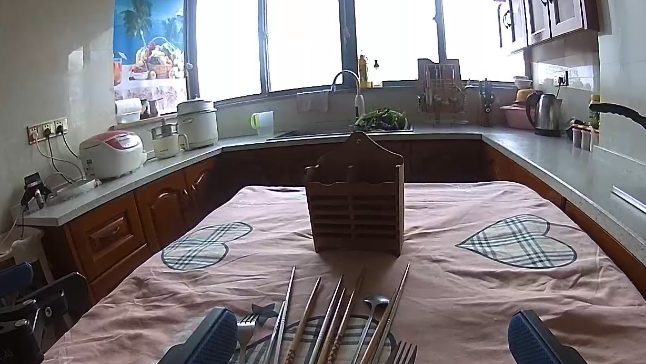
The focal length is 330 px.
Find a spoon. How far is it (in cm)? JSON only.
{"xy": [377, 300], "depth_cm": 38.1}
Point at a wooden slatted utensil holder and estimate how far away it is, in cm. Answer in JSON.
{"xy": [357, 184], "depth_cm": 47.5}
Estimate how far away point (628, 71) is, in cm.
67.1
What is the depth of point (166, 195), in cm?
124.9
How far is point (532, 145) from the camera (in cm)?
116.3
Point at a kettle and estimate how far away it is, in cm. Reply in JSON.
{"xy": [541, 105], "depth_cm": 144.2}
